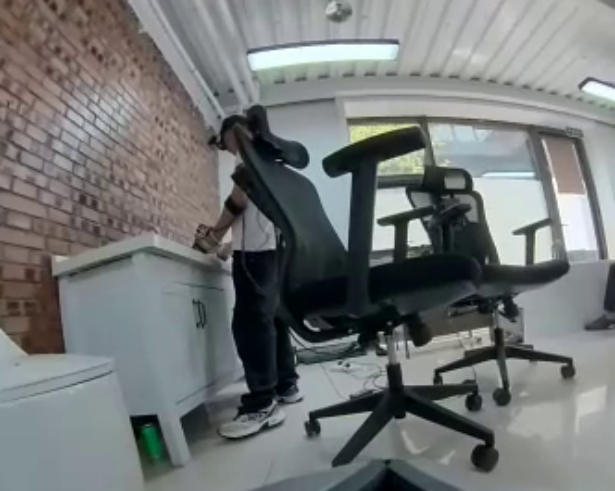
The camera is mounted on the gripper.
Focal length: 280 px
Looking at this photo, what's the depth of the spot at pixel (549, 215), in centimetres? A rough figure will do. Around 282 centimetres
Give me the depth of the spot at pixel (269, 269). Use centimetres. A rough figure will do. Around 124 centimetres
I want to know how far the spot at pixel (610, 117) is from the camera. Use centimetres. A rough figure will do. Around 261 centimetres
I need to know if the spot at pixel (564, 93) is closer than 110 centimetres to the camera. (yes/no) No
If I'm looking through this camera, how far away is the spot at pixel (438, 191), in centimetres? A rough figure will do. Around 153 centimetres
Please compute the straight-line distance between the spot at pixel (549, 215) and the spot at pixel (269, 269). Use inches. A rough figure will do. Around 143 inches
